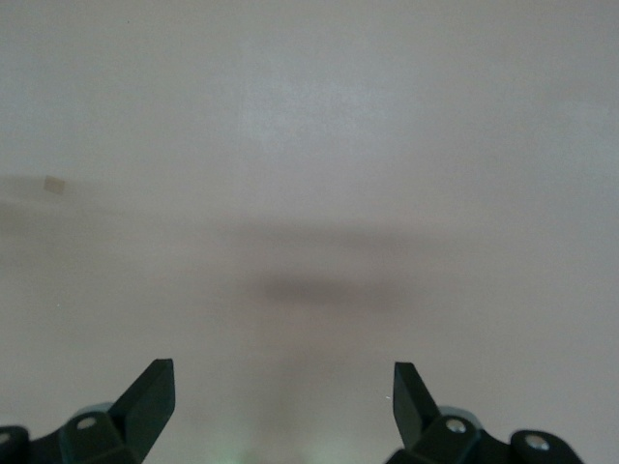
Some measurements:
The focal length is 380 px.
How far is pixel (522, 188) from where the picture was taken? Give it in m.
0.546
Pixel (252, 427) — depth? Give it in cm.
63.0
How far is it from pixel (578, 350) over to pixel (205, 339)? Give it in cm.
59.7
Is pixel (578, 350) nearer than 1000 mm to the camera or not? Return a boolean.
True
